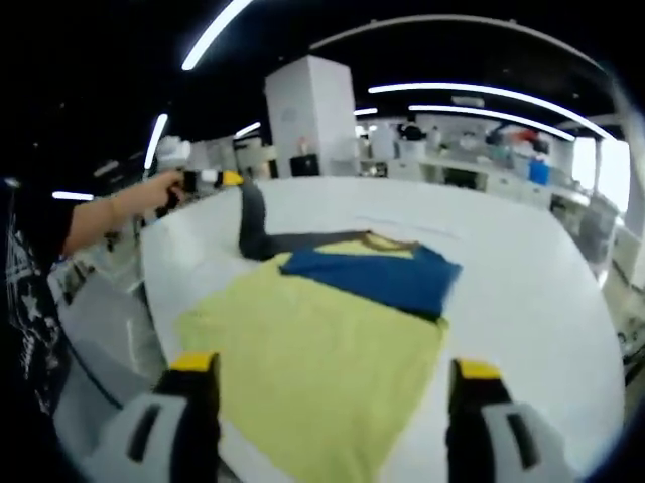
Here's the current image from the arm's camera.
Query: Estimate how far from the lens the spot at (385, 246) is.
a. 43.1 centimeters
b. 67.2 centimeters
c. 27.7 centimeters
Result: a
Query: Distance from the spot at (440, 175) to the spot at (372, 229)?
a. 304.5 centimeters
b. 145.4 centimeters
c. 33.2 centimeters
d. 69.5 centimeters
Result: a
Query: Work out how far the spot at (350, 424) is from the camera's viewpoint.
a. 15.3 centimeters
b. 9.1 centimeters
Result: a
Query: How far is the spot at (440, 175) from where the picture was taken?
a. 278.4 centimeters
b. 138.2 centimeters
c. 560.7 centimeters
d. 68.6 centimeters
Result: a
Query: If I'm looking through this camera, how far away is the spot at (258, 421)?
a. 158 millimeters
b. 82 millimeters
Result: a
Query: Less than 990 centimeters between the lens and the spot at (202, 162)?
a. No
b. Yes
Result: b
